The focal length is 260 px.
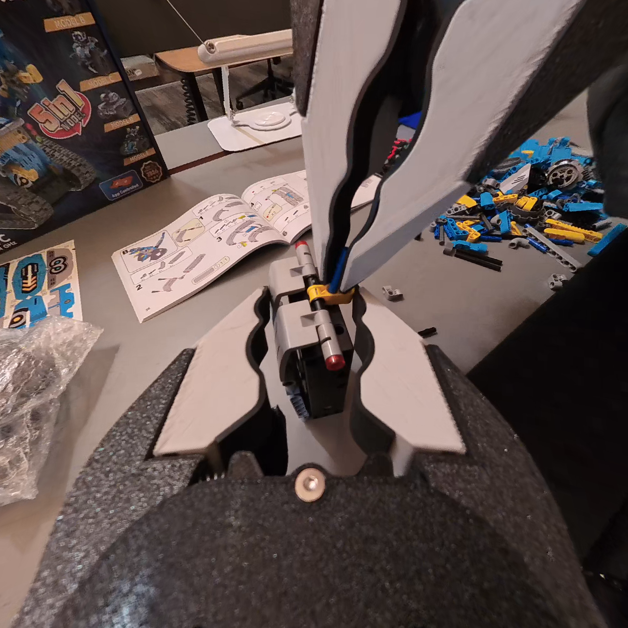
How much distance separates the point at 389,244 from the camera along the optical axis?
0.326 ft

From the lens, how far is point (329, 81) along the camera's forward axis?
8.3 cm

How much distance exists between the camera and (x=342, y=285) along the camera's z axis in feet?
0.399

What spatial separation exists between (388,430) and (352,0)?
0.116 m

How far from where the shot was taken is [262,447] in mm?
192

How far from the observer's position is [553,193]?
32.8 cm

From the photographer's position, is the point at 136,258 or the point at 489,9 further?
the point at 136,258

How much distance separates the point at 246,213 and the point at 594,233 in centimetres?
40.2

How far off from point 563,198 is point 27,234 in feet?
2.234

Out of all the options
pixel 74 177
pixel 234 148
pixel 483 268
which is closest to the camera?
pixel 483 268

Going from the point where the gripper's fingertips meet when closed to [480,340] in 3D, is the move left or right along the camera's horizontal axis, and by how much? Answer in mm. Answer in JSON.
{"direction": "right", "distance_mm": 148}

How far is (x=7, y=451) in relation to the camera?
16.7 centimetres

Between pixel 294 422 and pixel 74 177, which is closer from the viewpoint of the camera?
pixel 294 422

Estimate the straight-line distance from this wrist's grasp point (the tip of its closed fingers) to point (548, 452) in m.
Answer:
0.179

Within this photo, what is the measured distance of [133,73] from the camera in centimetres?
276.1

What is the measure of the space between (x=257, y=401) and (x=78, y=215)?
18.11 inches

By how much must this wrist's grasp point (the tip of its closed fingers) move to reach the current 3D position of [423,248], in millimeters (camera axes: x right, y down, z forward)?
(127, -61, 152)

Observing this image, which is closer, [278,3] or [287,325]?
[287,325]

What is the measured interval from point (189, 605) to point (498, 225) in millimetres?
392

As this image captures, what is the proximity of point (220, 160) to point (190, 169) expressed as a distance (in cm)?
5.3

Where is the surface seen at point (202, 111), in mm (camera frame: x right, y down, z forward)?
(-715, -1296, 1686)

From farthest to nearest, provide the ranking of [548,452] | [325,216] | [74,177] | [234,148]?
1. [234,148]
2. [74,177]
3. [548,452]
4. [325,216]

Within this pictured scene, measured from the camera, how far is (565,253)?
0.279m

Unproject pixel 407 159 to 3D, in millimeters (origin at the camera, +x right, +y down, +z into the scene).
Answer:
(29, -48, 82)

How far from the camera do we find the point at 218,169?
435mm

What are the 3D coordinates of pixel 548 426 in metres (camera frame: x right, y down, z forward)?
(0.155, 0.074, 0.174)

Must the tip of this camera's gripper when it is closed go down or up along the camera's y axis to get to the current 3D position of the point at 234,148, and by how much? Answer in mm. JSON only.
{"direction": "up", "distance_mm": 279}
